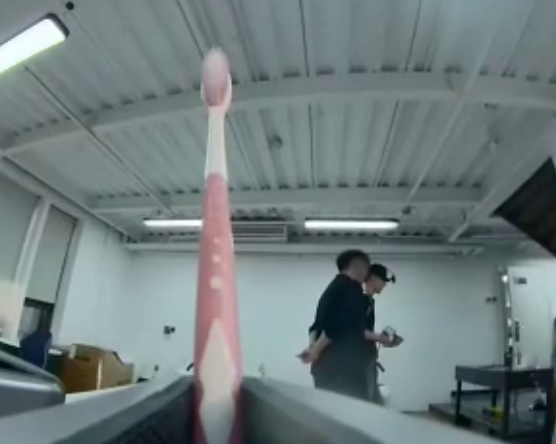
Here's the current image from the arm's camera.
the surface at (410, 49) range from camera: 1.79 m.
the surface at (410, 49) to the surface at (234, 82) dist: 1.26 m.
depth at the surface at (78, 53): 1.71 m.
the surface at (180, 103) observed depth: 2.13 m.
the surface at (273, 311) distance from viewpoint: 4.40 m.
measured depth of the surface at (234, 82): 2.11 m.
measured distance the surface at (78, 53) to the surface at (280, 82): 1.54 m.
